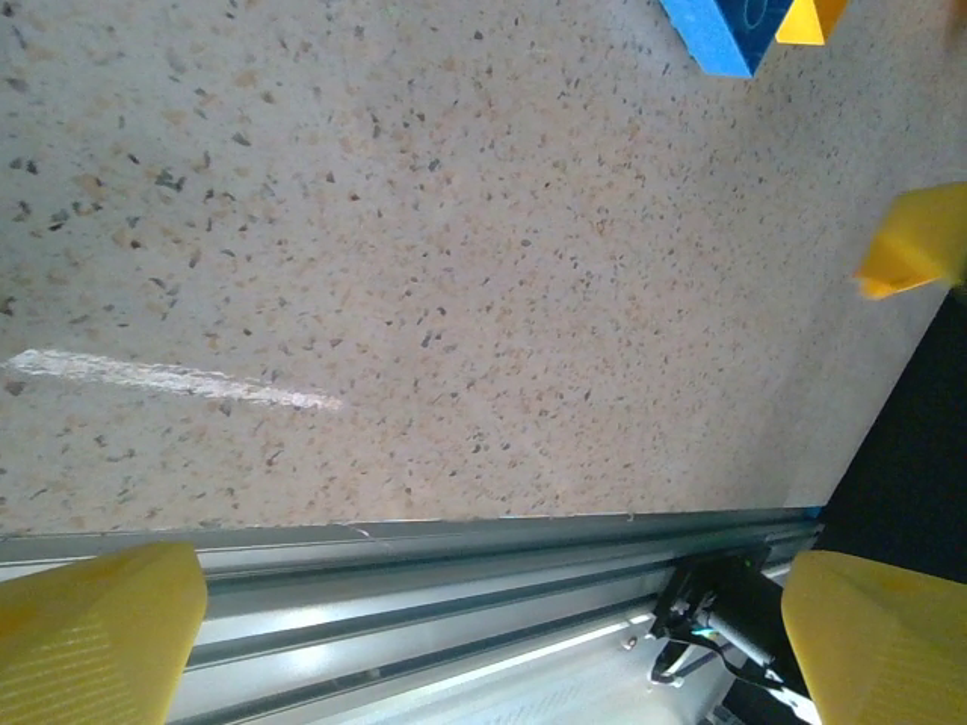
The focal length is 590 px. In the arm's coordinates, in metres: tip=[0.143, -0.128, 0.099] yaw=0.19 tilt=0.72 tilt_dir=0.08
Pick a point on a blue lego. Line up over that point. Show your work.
Blue lego: pixel (727, 33)
Where the gripper would land: (261, 356)
Gap right in the picture ≈ 0.155 m
Gap up in the picture ≈ 0.070 m
Picture right, in the arm's axes = (cos(yaw), sin(yaw)) = (cos(0.19), sin(0.19)) = (0.982, 0.189)
Picture up, in the arm's axes = (-sin(yaw), cos(yaw)) = (-0.189, 0.982)
Move = gap right × picture right + gap up × picture up = 0.155 × (0.982, 0.189) + 0.070 × (-0.189, 0.982) = (0.139, 0.098) m
New position = tip + move = (0.143, -0.128) + (0.139, 0.098) = (0.282, -0.030) m
Distance to move = √(0.139² + 0.098²) = 0.170 m
Lined up before the move (within 0.02 m)? 0.170 ≥ 0.02, so no
